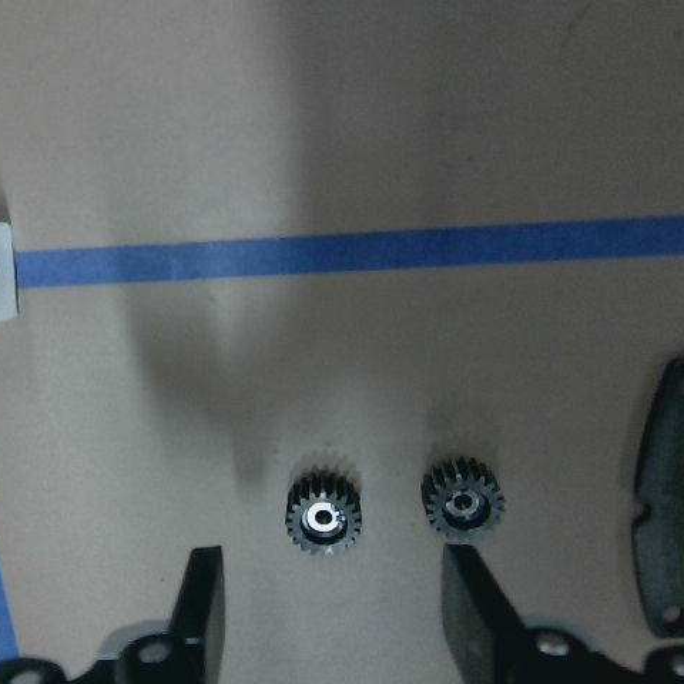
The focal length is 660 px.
At what distance from the camera does the gear located at x=462, y=495 appear?
~20.0 cm

What's the end-effector-frame vertical offset between the gripper's line and the gear located at x=462, y=495?
0.8 cm up

need to line the fingers up with the gear located at x=462, y=495, which way, left or right?
right

